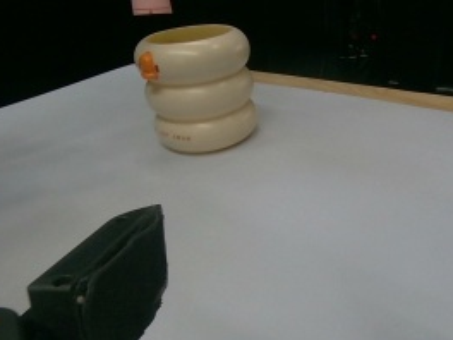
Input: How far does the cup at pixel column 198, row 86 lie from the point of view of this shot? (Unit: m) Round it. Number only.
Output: 0.32
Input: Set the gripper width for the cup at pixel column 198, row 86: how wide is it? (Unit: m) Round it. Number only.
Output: 0.10
